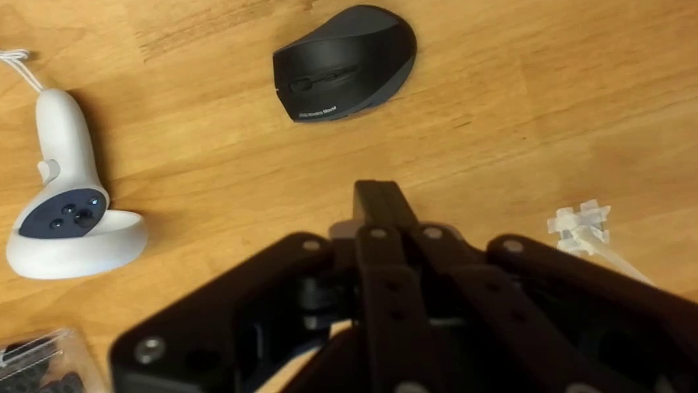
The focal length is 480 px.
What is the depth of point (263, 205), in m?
0.39
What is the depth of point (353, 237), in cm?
13.4
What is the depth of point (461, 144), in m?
0.37
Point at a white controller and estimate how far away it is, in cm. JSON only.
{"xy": [70, 131], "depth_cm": 34.7}
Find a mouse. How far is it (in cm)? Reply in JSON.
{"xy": [346, 62], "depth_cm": 31.9}
